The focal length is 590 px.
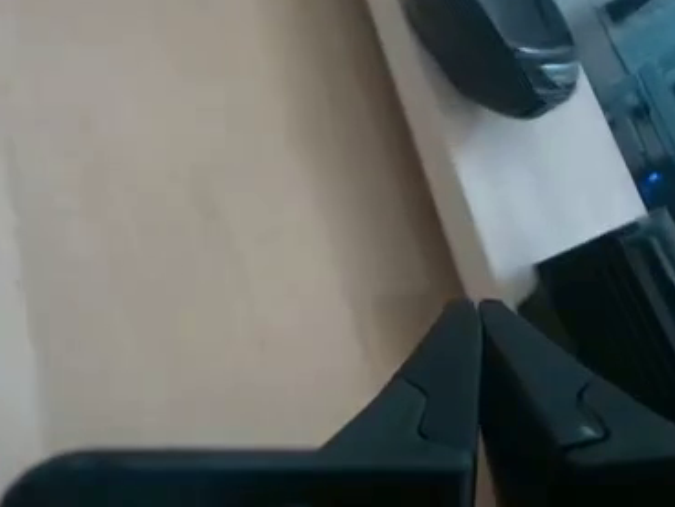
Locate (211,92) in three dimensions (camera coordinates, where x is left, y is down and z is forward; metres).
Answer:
(0.044, -0.058, 0.220)

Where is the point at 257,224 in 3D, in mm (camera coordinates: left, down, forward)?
(26, -10, 208)

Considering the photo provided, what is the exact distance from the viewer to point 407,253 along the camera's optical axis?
0.255 meters

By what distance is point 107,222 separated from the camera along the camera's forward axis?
174 millimetres

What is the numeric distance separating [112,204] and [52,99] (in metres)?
0.034

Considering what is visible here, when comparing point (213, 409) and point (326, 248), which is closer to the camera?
point (213, 409)

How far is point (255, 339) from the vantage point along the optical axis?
189 millimetres

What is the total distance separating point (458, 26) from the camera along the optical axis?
200 millimetres

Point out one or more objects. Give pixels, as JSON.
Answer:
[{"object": "rounded plate", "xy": [485, 10]}]

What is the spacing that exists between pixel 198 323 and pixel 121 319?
2.1 cm

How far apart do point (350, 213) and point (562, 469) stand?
186 millimetres

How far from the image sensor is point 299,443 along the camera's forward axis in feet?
0.603

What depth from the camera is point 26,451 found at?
141mm

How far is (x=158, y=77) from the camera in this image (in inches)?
8.15

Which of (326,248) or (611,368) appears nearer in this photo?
(611,368)

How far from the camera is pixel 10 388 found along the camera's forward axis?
0.470 ft

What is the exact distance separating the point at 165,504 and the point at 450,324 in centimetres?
5.7

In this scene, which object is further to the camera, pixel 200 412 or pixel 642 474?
pixel 200 412
